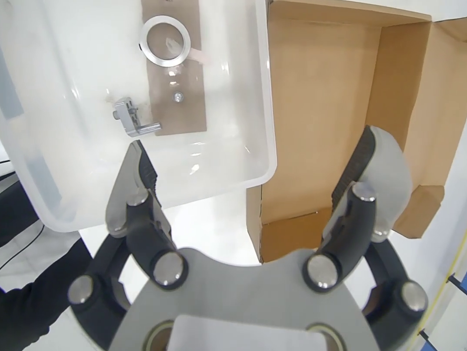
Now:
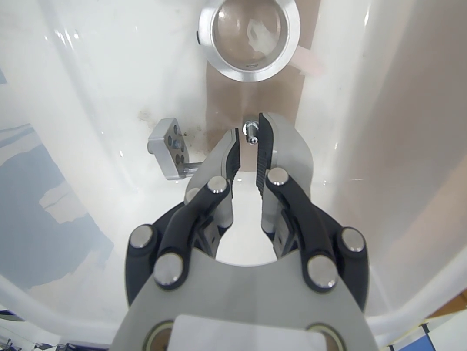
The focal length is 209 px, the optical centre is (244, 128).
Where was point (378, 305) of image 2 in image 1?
[260, 175]
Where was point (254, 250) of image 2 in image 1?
[202, 212]
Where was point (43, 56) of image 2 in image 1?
[45, 62]
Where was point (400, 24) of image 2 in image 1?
[241, 34]
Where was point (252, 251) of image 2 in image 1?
[201, 213]
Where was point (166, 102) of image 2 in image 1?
[123, 87]
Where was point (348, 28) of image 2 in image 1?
[217, 38]
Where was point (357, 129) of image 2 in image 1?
[240, 95]
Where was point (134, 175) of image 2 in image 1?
[101, 147]
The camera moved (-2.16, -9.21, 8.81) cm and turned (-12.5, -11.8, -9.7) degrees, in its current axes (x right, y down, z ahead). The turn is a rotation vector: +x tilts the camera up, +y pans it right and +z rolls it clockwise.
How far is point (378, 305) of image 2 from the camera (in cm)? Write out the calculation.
In image 1: (260, 175)
Lens distortion: too large to triangulate
Depth ~ 11.0 cm
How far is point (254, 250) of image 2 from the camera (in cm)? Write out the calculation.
In image 1: (202, 212)
Lens distortion: small
Without the rotation = (202, 212) rotated by (12.5, 11.8, 9.7) degrees = (238, 157)
Disparity in y = 157 - 250 = -93 px
Pixels from centre = 157 - 128 = 29 px
Depth = (focal length * move down - pixels from centre * move ahead) / disparity = (209 * (-9.21) - 29 * 8.81) / (-93) = (-1924.89 - 255.49) / (-93) = -2180.38 / (-93) = 23.4 cm
